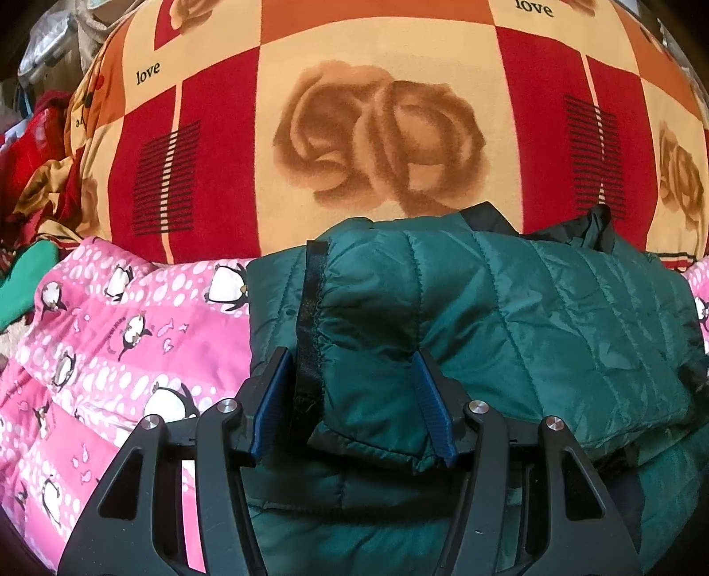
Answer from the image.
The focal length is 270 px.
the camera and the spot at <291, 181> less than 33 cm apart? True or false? true
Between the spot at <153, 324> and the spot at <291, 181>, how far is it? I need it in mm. 189 mm
